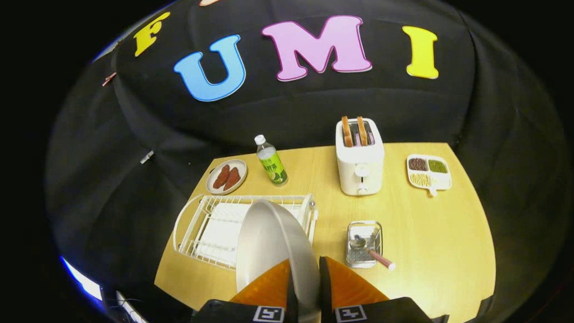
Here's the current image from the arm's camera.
### Need the farther of the white toaster and the green drink bottle from the camera.
1. the white toaster 2. the green drink bottle
2

### Width of the white toaster greater than 0.2 metres?
1. No 2. Yes
1

### I'm wondering how far the wooden table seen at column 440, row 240 is from the divided white snack tray seen at column 428, row 172.
1. 0.420 metres 2. 0.248 metres
2

